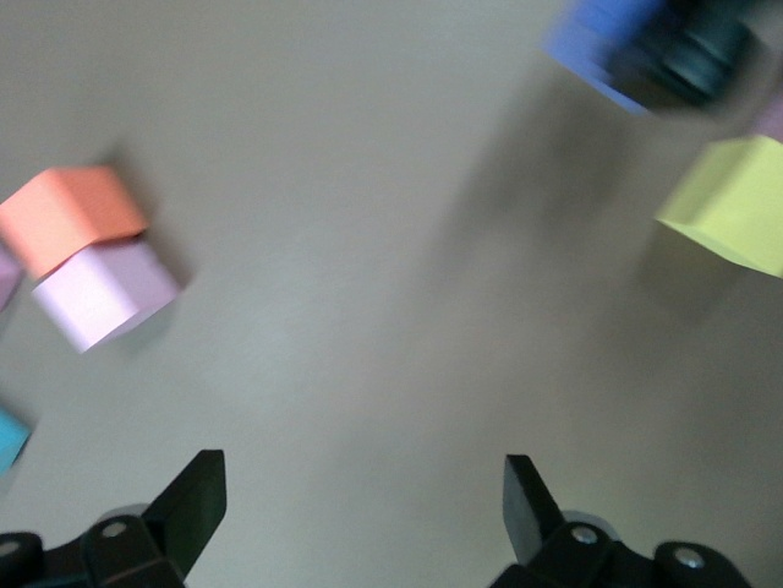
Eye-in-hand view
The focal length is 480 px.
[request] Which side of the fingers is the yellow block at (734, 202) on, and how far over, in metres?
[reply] 0.208 metres right to line up with the yellow block at (734, 202).
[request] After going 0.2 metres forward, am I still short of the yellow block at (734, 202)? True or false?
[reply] False
